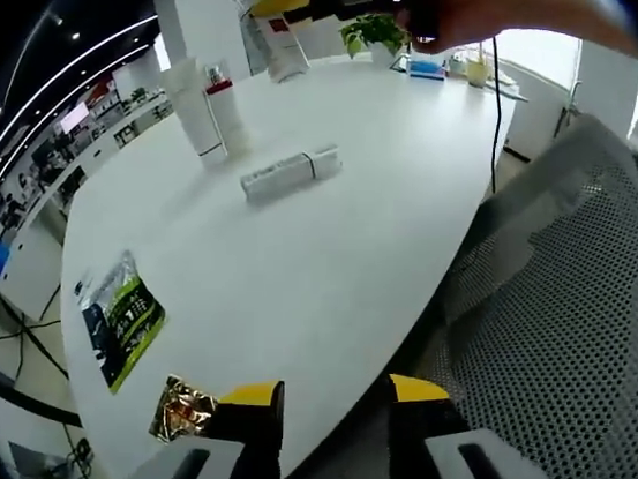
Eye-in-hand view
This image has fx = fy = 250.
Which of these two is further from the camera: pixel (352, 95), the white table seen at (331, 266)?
Pixel (352, 95).
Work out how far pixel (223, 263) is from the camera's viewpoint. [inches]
8.6 in.
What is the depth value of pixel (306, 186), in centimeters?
27.9 cm.
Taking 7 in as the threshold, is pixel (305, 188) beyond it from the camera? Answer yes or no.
Yes.
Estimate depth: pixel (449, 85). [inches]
24.5 in.
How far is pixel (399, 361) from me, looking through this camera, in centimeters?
14.9 cm.
